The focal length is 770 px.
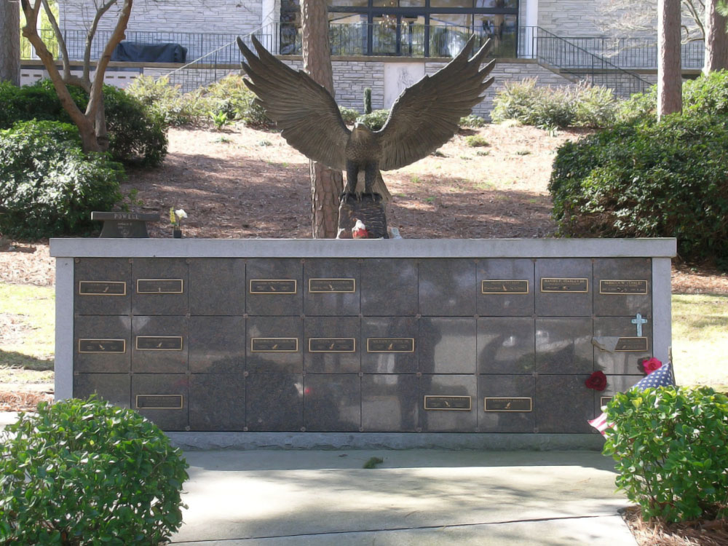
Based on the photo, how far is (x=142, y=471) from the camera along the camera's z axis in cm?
353

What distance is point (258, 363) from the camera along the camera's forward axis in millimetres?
6520

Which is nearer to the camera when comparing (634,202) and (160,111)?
(634,202)

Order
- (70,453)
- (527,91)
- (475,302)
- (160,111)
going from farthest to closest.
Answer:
1. (527,91)
2. (160,111)
3. (475,302)
4. (70,453)

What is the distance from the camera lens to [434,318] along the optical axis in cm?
653

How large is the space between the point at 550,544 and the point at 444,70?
14.3 ft

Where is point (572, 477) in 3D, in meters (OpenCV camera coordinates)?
(1.46, 1.43, 5.35)

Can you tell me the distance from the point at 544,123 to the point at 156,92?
1009 cm

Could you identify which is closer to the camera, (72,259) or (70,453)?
(70,453)

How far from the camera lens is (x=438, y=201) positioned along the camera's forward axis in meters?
15.8

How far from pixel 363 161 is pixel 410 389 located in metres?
2.14

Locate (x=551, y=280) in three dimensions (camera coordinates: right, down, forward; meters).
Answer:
(1.60, 0.07, 6.53)

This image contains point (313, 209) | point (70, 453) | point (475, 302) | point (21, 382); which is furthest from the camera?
point (313, 209)

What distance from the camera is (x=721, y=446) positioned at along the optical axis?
153 inches

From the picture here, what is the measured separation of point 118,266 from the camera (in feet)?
21.6

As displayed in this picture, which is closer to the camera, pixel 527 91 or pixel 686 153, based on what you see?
pixel 686 153

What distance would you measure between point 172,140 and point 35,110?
4076 mm

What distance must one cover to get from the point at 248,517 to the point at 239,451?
6.34ft

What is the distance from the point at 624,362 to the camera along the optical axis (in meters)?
6.48

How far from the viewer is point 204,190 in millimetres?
15812

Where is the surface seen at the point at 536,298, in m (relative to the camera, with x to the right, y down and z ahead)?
(1.47, 0.21, 6.52)

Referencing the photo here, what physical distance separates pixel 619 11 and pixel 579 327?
72.4ft

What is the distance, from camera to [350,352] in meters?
6.51
